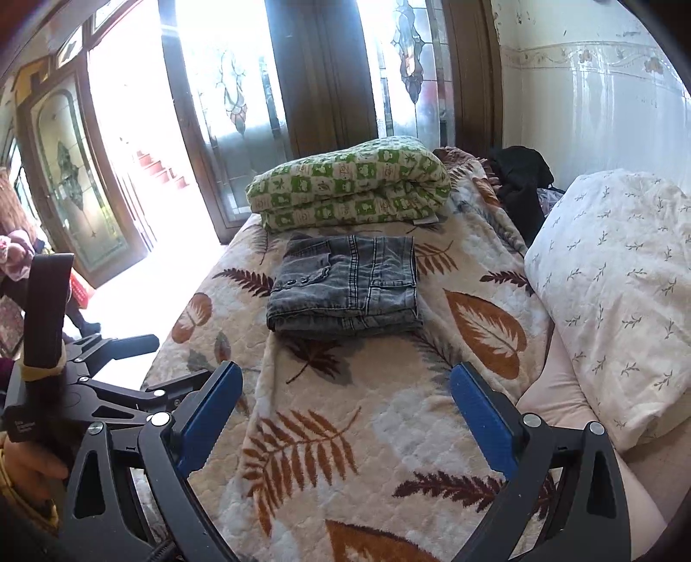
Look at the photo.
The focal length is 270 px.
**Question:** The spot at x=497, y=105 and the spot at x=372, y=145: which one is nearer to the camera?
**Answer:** the spot at x=372, y=145

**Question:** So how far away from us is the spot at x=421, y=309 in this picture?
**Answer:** 40.5 cm

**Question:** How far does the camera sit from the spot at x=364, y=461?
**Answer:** 25.6 cm

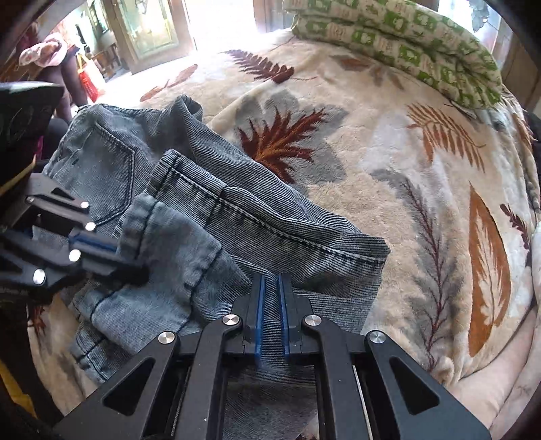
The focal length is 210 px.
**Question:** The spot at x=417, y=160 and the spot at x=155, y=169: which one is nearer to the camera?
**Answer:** the spot at x=155, y=169

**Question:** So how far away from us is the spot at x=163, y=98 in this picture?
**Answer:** 23.7 cm

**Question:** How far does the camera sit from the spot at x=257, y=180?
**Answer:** 14.1 cm

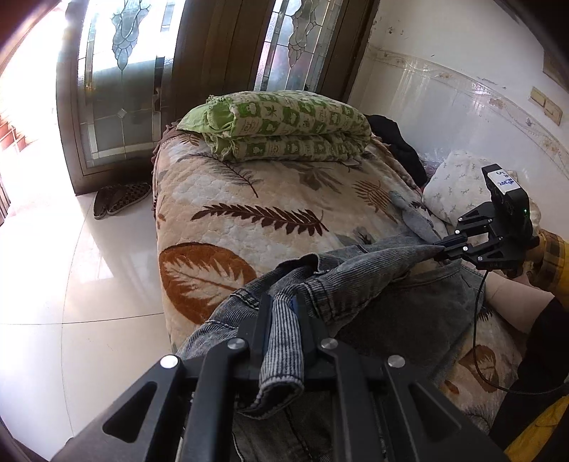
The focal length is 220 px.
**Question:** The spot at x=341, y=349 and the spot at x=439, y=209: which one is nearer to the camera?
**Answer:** the spot at x=341, y=349

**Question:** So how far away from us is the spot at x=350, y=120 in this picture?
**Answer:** 49.4 cm

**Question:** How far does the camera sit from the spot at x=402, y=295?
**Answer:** 28.9 cm

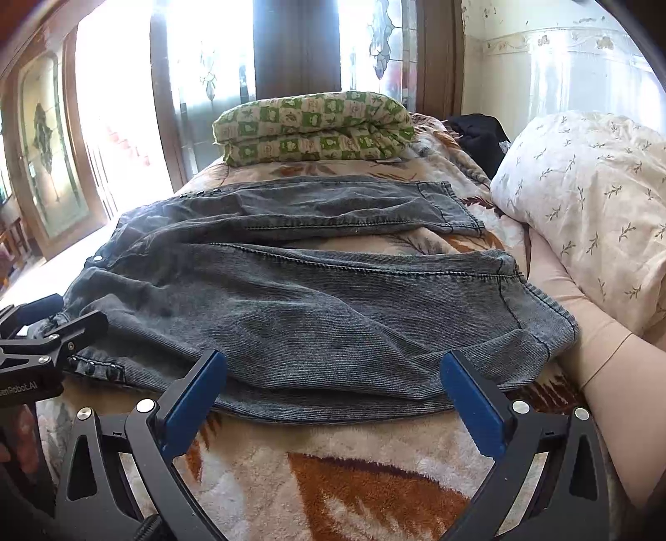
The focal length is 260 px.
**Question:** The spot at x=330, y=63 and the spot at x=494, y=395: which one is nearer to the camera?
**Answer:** the spot at x=494, y=395

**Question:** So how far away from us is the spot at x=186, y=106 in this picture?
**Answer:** 101.7 cm

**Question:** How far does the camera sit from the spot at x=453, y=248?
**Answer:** 28.9 cm

